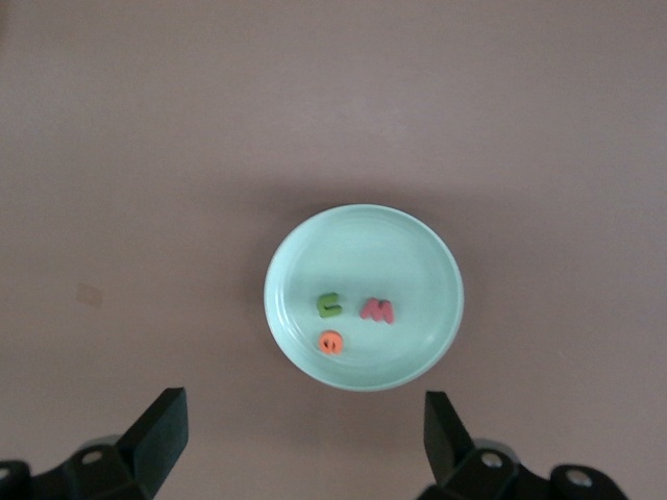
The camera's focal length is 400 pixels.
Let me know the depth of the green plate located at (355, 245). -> 414 mm.
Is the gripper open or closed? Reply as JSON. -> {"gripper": "open"}
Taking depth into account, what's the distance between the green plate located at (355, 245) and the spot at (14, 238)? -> 378 mm.
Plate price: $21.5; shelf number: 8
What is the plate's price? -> $21.5
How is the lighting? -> The lighting is soft and somewhat dim, with a faint shadow around the plate.
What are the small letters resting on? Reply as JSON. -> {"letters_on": "plate"}
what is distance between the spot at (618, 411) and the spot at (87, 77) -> 659 mm.
